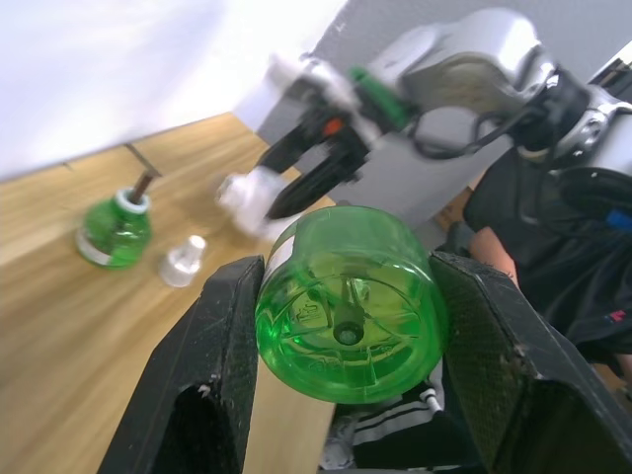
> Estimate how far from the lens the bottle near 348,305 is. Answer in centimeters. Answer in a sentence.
From where the picture was taken, the bottle near 348,305 is about 8.6 cm away.
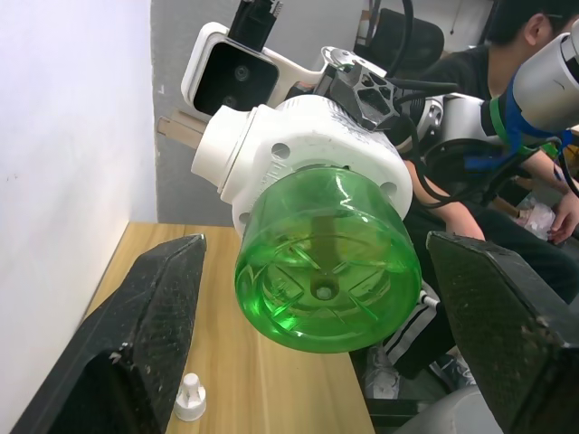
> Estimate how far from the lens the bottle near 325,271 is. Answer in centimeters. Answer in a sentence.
From where the picture was taken, the bottle near 325,271 is about 8.7 cm away.
